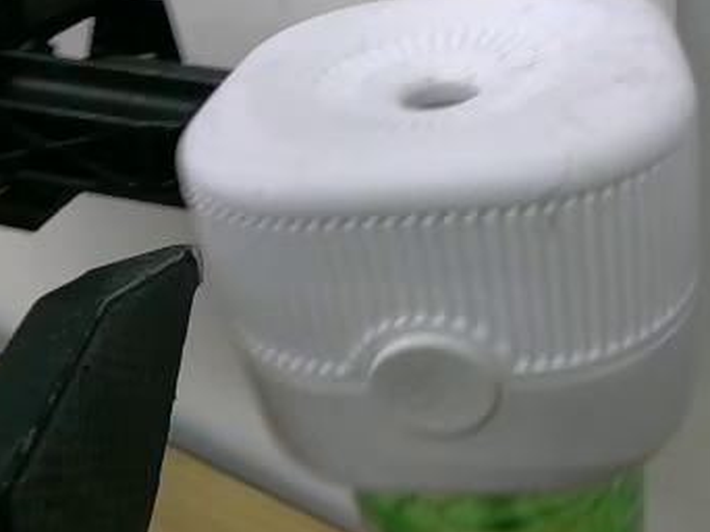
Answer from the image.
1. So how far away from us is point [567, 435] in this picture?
9.6 cm.
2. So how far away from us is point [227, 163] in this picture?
9.5 cm.
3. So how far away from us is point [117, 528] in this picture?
8.0 cm.
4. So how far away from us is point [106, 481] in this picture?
7.7 cm.
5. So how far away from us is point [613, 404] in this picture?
9.5 cm.
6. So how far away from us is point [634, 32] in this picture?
11.0 cm.
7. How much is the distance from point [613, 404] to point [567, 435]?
0.6 cm.
